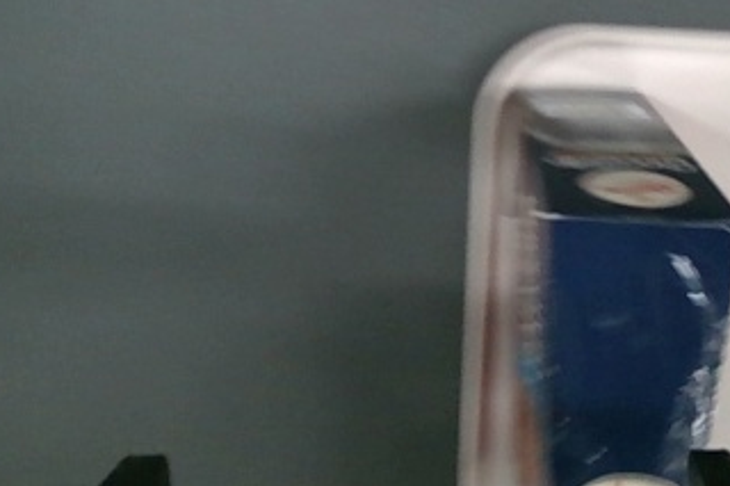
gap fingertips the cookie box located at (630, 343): 4.5 centimeters
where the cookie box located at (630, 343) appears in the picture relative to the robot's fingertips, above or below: above
